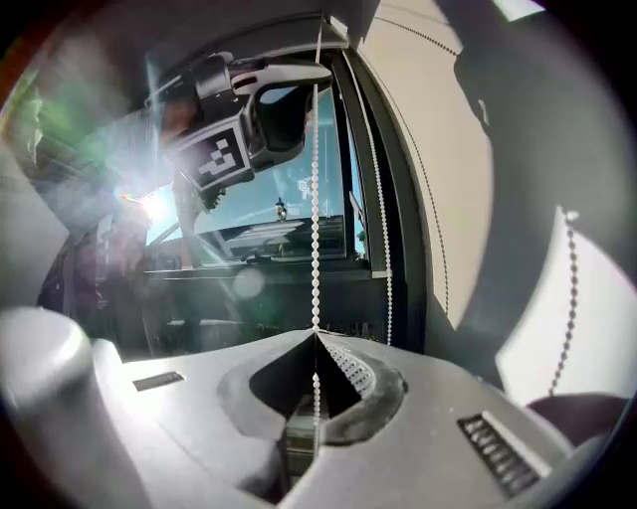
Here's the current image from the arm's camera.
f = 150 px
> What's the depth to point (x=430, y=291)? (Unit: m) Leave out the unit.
0.174
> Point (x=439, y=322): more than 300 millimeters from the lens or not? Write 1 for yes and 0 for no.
0
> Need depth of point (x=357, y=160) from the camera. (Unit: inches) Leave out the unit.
9.4
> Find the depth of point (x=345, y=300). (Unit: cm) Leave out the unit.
23.3
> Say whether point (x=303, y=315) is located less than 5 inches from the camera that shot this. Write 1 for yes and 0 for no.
0
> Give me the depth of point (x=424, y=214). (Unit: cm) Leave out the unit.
18.0
